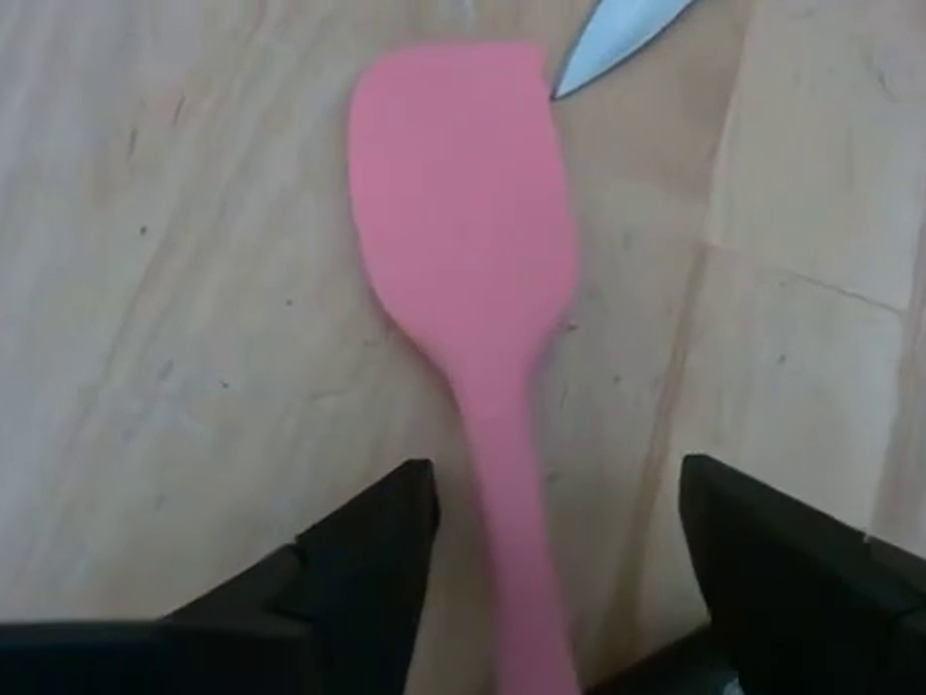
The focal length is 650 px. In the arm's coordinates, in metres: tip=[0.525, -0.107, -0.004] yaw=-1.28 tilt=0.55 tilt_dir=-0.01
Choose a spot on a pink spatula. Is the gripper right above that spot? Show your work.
Pink spatula: pixel (458, 186)
Spot straight below the gripper: (548, 479)
Offset right in the picture: about -0.017 m
Offset up in the picture: about 0.047 m
Picture right, in the arm's axes = (cos(yaw), sin(yaw)) = (cos(-1.28), sin(-1.28)) = (0.287, -0.958)
Picture up, in the arm's axes = (-sin(yaw), cos(yaw)) = (0.958, 0.287)
Move = offset right * picture right + offset up * picture up = -0.017 * (0.287, -0.958) + 0.047 * (0.958, 0.287) = (0.040, 0.030) m
New position = tip + move = (0.525, -0.107) + (0.040, 0.030) = (0.565, -0.077) m
Distance to move = sqrt(0.040^2 + 0.030^2) = 0.050 m
Lined up (within 0.02 m)? 0.050 >= 0.02, so no
